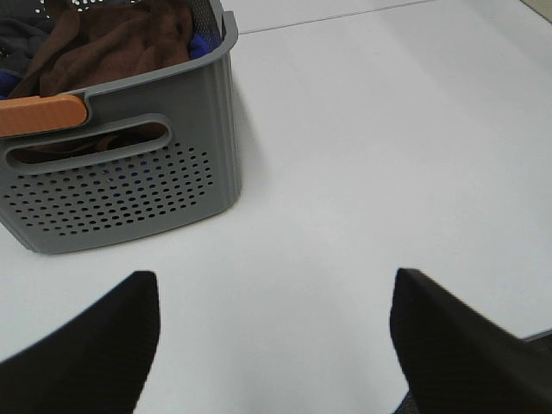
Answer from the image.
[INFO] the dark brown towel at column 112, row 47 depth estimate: 0.484m.
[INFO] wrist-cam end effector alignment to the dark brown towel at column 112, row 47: 0.177m to the left / 0.050m up.
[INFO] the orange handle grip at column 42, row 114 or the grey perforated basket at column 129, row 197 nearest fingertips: The orange handle grip.
